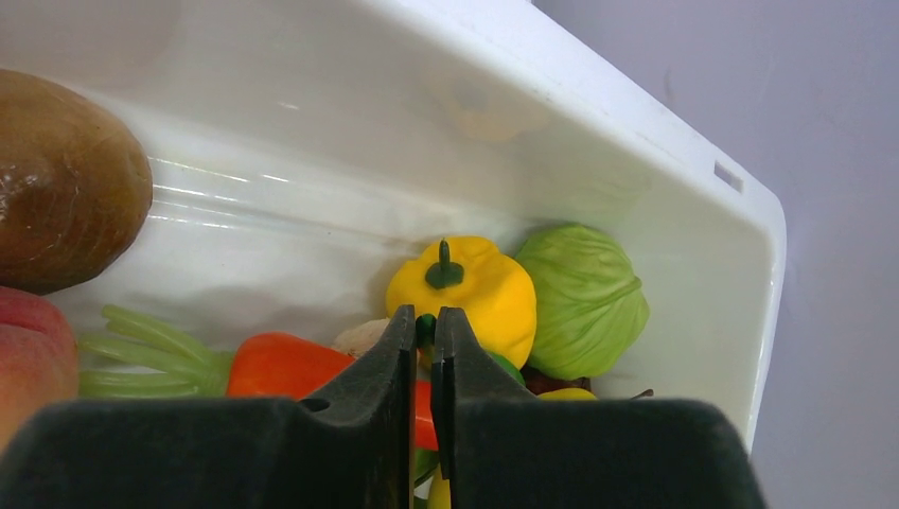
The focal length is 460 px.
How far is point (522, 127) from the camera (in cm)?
15.2
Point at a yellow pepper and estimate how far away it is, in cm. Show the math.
Pixel: (463, 276)
Edge pixels: (405, 264), (535, 317)
Span in the image = √((535 − 405)² + (317 − 264)²) = 140 px
Actual span ≈ 7.5 cm
Distance from the camera = focal length × actual span / span in the image = 460 × 7.5 / 140 = 24.6 cm
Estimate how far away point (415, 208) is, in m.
0.27
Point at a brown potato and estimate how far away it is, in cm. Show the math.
Pixel: (76, 180)
Edge pixels: (76, 93), (76, 283)
Span in the image = 283 − 93 = 190 px
Actual span ≈ 6.6 cm
Distance from the camera = focal length × actual span / span in the image = 460 × 6.6 / 190 = 16.0 cm
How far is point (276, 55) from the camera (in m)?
0.12
